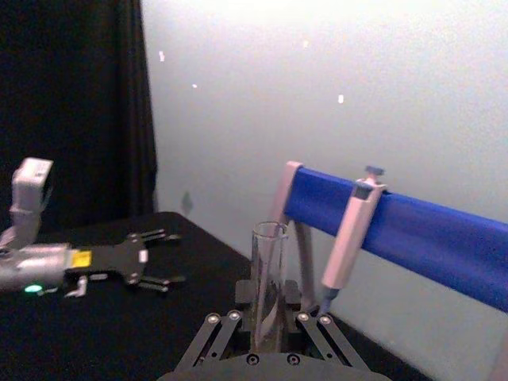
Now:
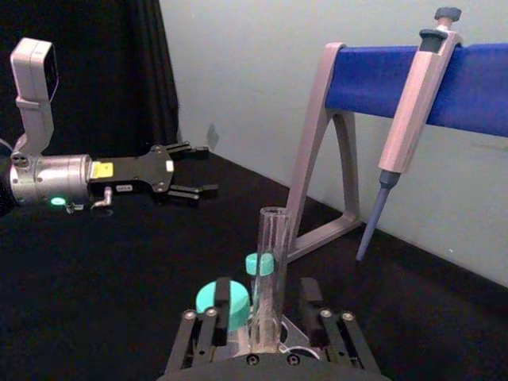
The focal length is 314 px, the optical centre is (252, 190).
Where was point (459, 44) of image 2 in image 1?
[385, 191]
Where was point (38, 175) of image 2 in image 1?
[18, 265]
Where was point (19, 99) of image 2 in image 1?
[14, 209]
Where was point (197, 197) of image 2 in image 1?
[165, 289]
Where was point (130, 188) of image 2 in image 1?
[104, 277]
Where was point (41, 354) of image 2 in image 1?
out of view
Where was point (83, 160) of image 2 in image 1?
[63, 250]
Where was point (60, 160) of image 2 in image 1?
[41, 250]
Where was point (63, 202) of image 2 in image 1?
[38, 288]
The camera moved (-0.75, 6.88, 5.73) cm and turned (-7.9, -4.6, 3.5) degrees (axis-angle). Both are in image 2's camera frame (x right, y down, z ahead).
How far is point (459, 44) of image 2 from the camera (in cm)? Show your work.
Match in image 1: (385, 191)
Lens distortion: small
With the camera's turn undone = (385, 191) rotated by (7.9, 4.6, -3.5) degrees = (416, 137)
Parallax in y = 137 - 44 = 93 px
Pixels from centre = 137 - 190 = -53 px
Depth = (focal length * move down - pixels from centre * move ahead) / parallax = (314 * 6.88 - (-53) * 5.73) / 93 = (2160.32 - (-303.69)) / 93 = 2464.01 / 93 = 26.5 cm
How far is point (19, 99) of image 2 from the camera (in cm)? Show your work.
Match in image 1: (14, 209)
Lens distortion: small
With the camera's turn undone = (14, 209) rotated by (7.9, 4.6, -3.5) degrees = (52, 179)
Parallax in y = 179 - 99 = 80 px
Pixels from centre = 179 - 190 = -11 px
Depth = (focal length * move down - pixels from centre * move ahead) / parallax = (314 * 6.88 - (-11) * 5.73) / 80 = (2160.32 - (-63.03)) / 80 = 2223.35 / 80 = 27.8 cm
